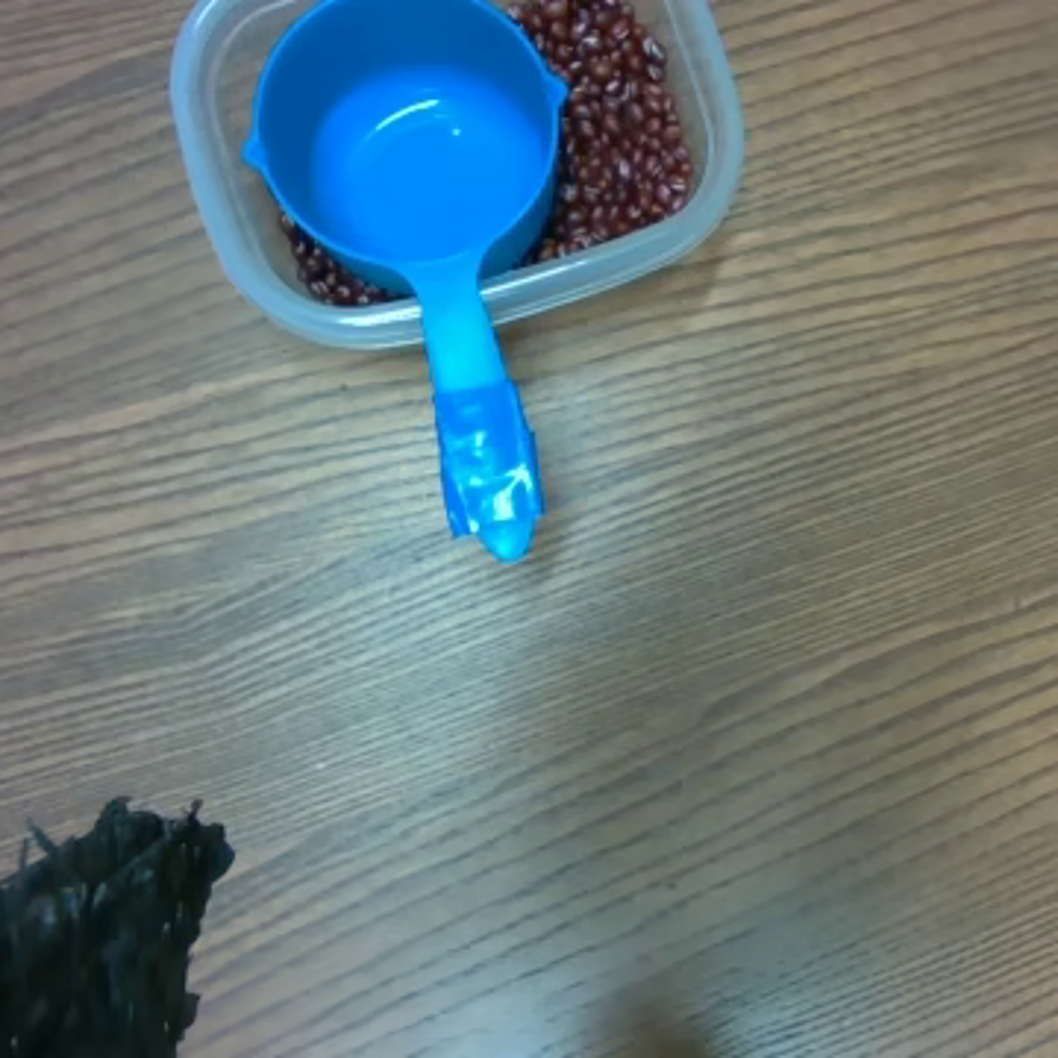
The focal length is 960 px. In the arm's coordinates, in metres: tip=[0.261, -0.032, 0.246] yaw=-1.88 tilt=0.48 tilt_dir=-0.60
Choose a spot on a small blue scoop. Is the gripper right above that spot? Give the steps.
Small blue scoop: at (409, 92)
Spot straight below the gripper: (571, 640)
Error right in the image ~ -0.056 m
Error up in the image ~ 0.187 m
Image right, in the arm's axes = (cos(yaw), sin(yaw)) = (cos(-1.88), sin(-1.88)) = (-0.304, -0.953)
Image up, in the arm's axes = (-sin(yaw), cos(yaw)) = (0.953, -0.304)
Move = error right * image right + error up * image up = -0.056 * (-0.304, -0.953) + 0.187 * (0.953, -0.304) = (0.195, -0.003) m
Target = tip + move = (0.261, -0.032) + (0.195, -0.003) = (0.456, -0.035) m
Distance to move = sqrt(0.195**2 + (-0.003)**2) = 0.195 m
Lined up (within 0.02 m)? 0.195 >= 0.02, so no
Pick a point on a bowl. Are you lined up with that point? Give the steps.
Bowl: at (233, 230)
Spot straight below the gripper: (571, 640)
Error right in the image ~ -0.099 m
Error up in the image ~ 0.124 m
Image right, in the arm's axes = (cos(yaw), sin(yaw)) = (cos(-1.88), sin(-1.88)) = (-0.304, -0.953)
Image up, in the arm's axes = (-sin(yaw), cos(yaw)) = (0.953, -0.304)
Move = error right * image right + error up * image up = -0.099 * (-0.304, -0.953) + 0.124 * (0.953, -0.304) = (0.148, 0.057) m
Target = tip + move = (0.261, -0.032) + (0.148, 0.057) = (0.409, 0.025) m
Distance to move = sqrt(0.148**2 + 0.057**2) = 0.159 m
Lined up (within 0.02 m)? 0.159 >= 0.02, so no
